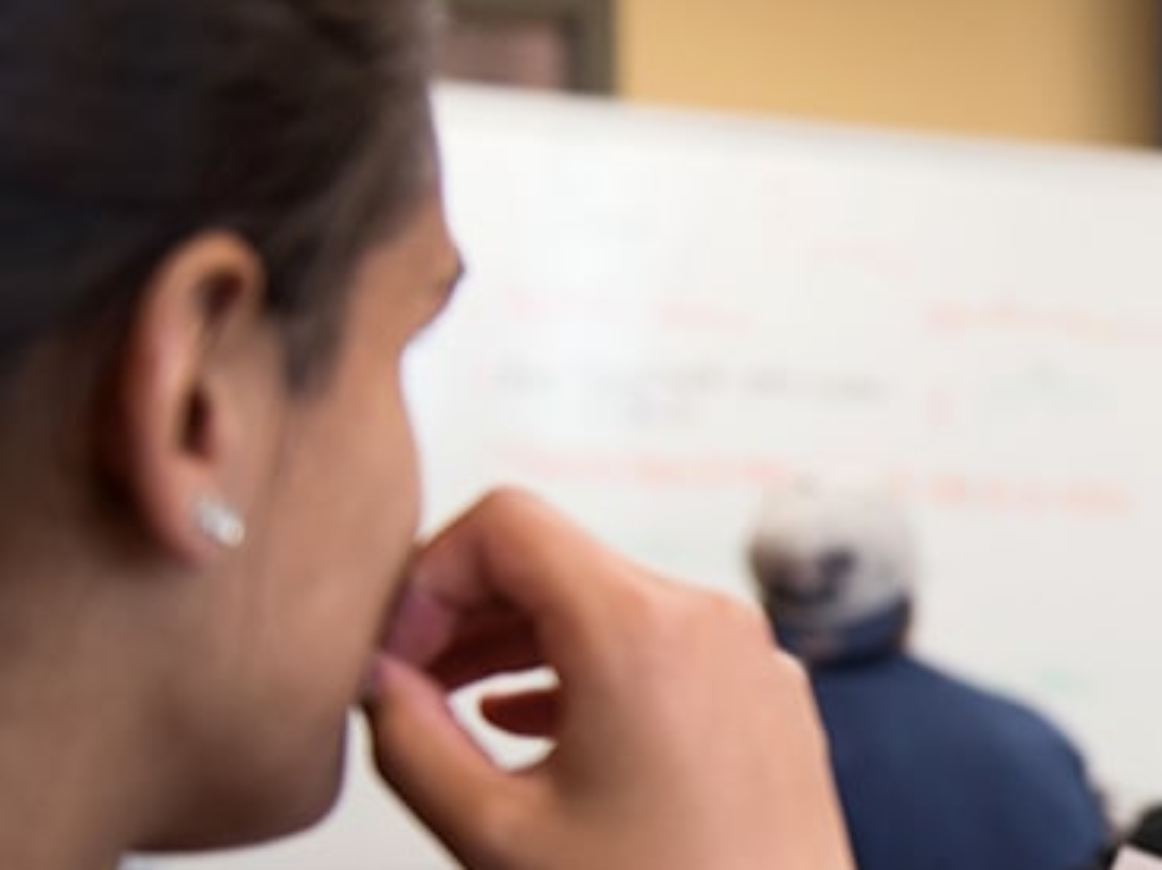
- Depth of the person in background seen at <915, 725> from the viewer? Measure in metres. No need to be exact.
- approx. 4.53 metres
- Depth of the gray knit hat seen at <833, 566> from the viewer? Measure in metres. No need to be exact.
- approx. 4.58 metres
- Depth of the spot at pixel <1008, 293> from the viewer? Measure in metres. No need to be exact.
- approx. 5.84 metres
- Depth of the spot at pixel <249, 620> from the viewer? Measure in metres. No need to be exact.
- approx. 2.12 metres
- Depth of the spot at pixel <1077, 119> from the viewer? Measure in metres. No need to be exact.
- approx. 6.07 metres
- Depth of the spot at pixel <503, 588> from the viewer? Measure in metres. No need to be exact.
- approx. 2.23 metres
